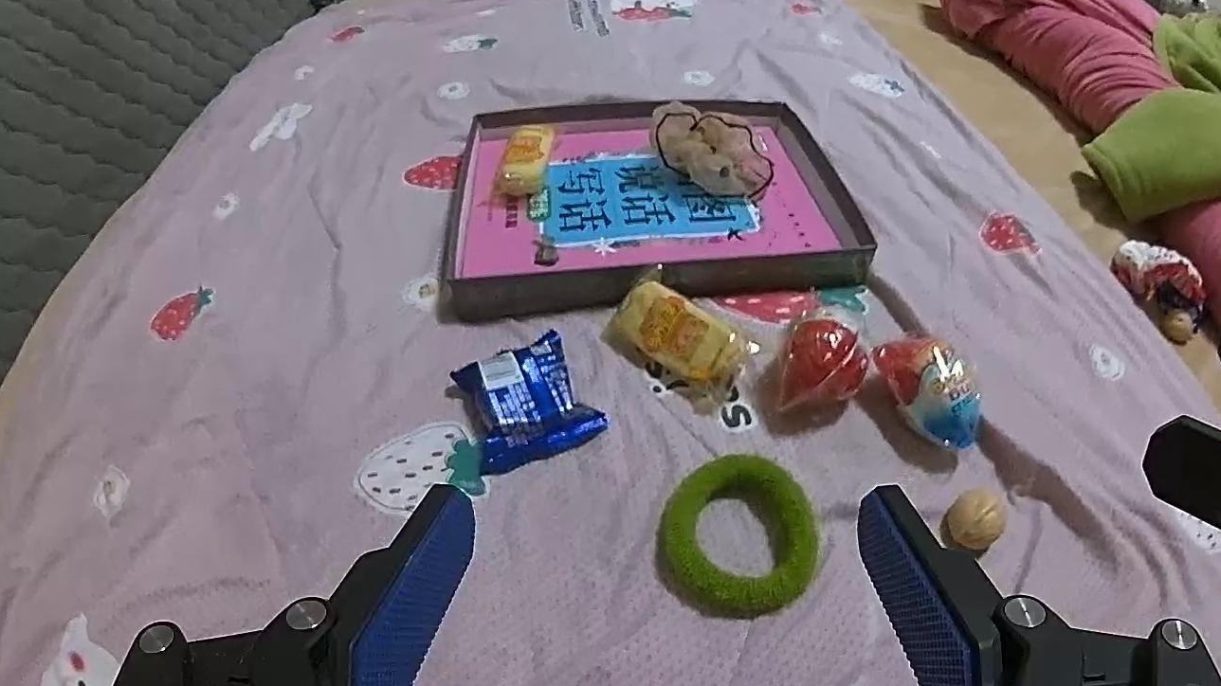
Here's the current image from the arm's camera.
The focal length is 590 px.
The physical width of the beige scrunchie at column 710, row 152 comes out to 10.6 centimeters.
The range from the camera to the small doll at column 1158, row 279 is 41.9 centimeters.
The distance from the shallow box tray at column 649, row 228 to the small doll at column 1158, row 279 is 48.8 centimeters.
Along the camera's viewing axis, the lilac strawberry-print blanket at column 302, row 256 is 39.8 centimeters out.
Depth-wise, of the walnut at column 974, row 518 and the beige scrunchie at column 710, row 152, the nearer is the walnut.
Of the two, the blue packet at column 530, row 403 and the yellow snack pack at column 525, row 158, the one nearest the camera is the blue packet.
